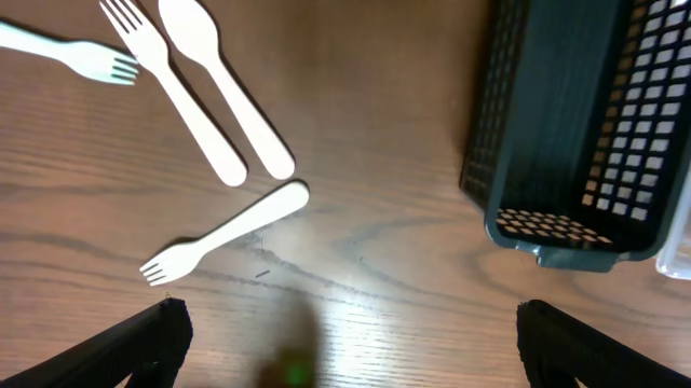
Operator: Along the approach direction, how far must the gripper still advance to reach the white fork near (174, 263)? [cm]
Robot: About 16.9 cm.
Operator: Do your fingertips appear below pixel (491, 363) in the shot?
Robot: No.
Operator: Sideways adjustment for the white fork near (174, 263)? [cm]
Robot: Left 14.7 cm.
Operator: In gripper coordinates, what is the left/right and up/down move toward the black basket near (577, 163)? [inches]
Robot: Right 7.9 in / down 1.4 in.
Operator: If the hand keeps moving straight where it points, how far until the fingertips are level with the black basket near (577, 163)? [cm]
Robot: About 21.4 cm.
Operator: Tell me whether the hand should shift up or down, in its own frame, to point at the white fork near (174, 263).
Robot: Down.
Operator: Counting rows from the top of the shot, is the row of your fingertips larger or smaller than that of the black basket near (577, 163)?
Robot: Larger.
